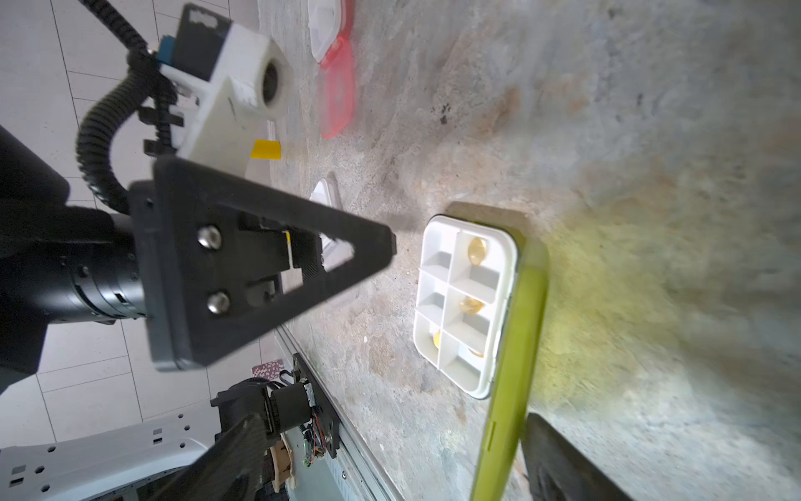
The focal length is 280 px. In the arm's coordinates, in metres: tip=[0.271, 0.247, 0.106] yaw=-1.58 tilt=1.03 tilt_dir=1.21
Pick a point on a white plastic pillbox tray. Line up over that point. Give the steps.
White plastic pillbox tray: pixel (452, 280)
Where the gripper would land: (542, 355)
Error right in the image ≈ -0.053 m
Error up in the image ≈ 0.029 m
Image right, in the arm's axes = (cos(yaw), sin(yaw)) = (cos(-1.58), sin(-1.58)) = (-0.009, -1.000)
Image up, in the arm's axes = (-sin(yaw), cos(yaw)) = (1.000, -0.009)
Move = error right × image right + error up × image up = -0.053 × (-0.009, -1.000) + 0.029 × (1.000, -0.009) = (0.029, 0.053) m
Target = tip + move = (0.271, 0.247) + (0.029, 0.053) = (0.300, 0.300) m
Length of the move = √(0.029² + 0.053²) = 0.060 m
Lined up already (within 0.02 m)? 0.060 ≥ 0.02, so no
